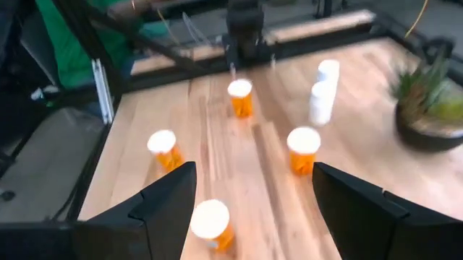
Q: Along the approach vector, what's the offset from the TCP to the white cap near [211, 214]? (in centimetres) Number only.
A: 13.2
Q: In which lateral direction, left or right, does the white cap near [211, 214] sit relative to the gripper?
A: left
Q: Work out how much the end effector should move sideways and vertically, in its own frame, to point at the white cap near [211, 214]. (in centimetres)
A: left 4.1, then down 13.8
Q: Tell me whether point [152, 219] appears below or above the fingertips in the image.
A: below
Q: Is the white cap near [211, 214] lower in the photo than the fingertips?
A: yes
